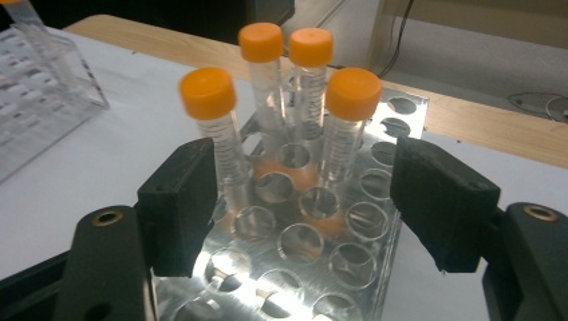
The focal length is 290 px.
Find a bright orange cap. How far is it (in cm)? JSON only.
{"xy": [354, 90], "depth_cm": 10.9}
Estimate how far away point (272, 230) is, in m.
0.132
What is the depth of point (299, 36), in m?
0.136
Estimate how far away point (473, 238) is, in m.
0.072
